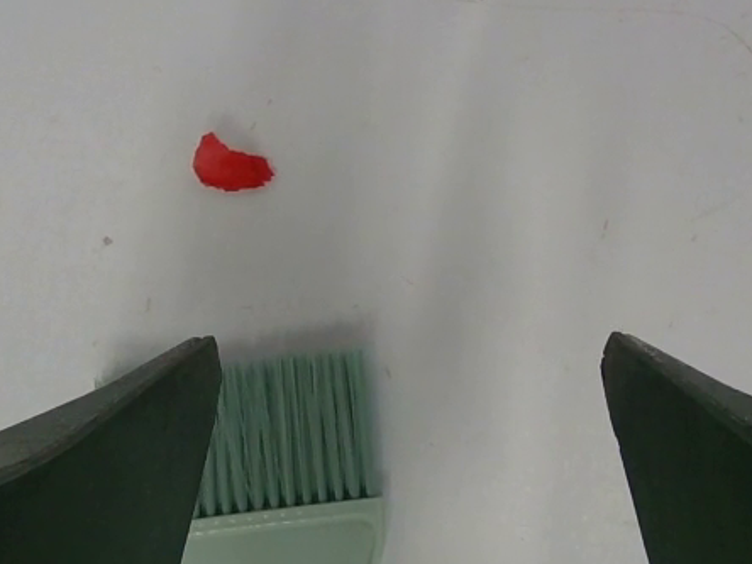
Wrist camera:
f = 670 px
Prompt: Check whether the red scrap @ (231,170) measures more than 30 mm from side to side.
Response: no

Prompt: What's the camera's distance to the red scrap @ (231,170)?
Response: 29.9 cm

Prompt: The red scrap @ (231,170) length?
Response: 3.3 cm

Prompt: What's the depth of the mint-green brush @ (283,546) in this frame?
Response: 27.6 cm

